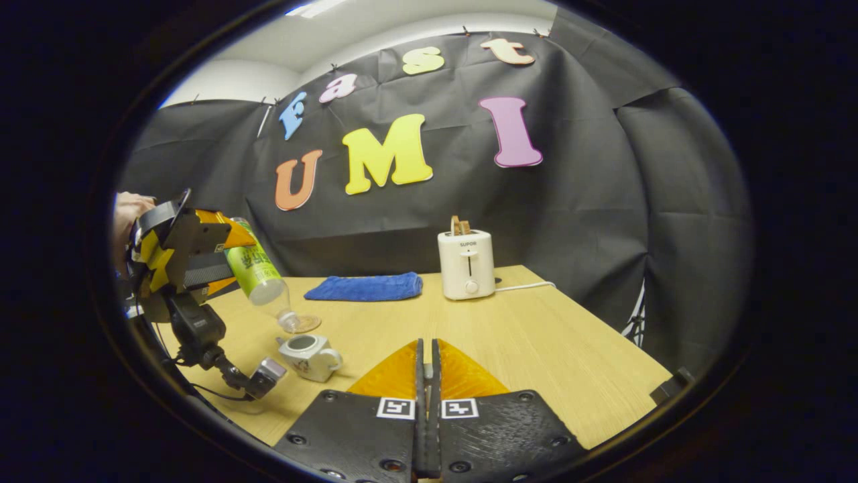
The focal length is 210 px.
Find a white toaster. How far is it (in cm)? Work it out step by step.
Location: (463, 249)
Opposite edges: (441, 267), (493, 261)
Size in the image = sqrt((493 - 441)^2 + (267 - 261)^2) = 52 px
True size: about 12.0 cm
Depth = focal length * true size / size in the image = 210 * 12.0 / 52 = 48.5 cm
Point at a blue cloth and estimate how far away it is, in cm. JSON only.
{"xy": [364, 289], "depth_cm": 58.0}
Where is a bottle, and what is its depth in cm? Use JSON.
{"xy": [249, 276], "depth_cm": 19.2}
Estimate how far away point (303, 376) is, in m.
0.20
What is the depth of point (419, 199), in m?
0.71
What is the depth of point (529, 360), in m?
0.23
